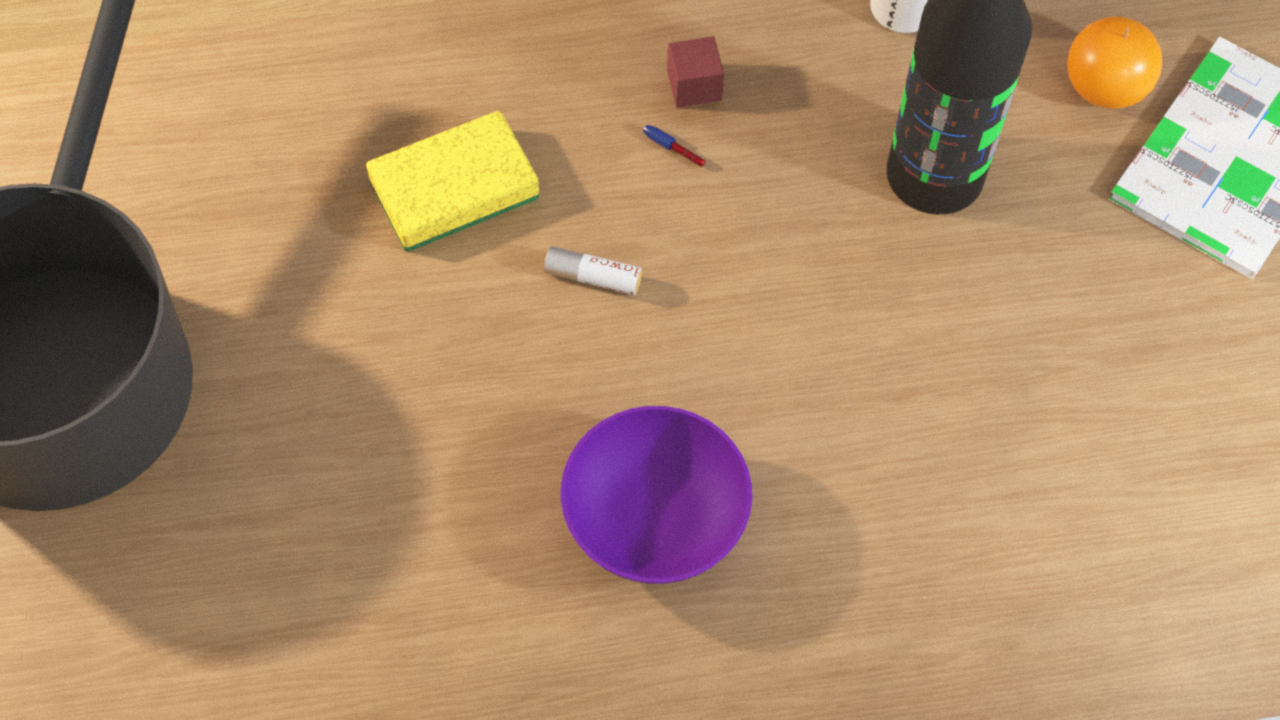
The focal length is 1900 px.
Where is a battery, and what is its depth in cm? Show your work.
Pixel: (592, 270)
Endpoints: (545, 258), (639, 282)
Size in the image = √((639 − 545)² + (282 − 258)²) = 97 px
Physical size ≈ 7.2 cm
Depth = focal length × physical size / size in the image = 1900 × 7.2 / 97 = 141.0 cm
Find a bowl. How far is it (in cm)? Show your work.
Pixel: (656, 494)
Endpoints: (561, 495), (751, 495)
Size in the image = 751 − 561 = 190 px
Physical size ≈ 13.0 cm
Depth = focal length × physical size / size in the image = 1900 × 13.0 / 190 = 130.0 cm
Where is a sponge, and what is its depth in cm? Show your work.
Pixel: (453, 181)
Endpoints: (383, 208), (523, 152)
Size in the image = √((523 − 383)² + (208 − 152)²) = 151 px
Physical size ≈ 11.4 cm
Depth = focal length × physical size / size in the image = 1900 × 11.4 / 151 = 143.4 cm
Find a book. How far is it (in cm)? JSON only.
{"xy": [1215, 162], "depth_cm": 145.8}
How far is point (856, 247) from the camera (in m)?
1.43
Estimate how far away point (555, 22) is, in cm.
152.4
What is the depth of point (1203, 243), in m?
1.43
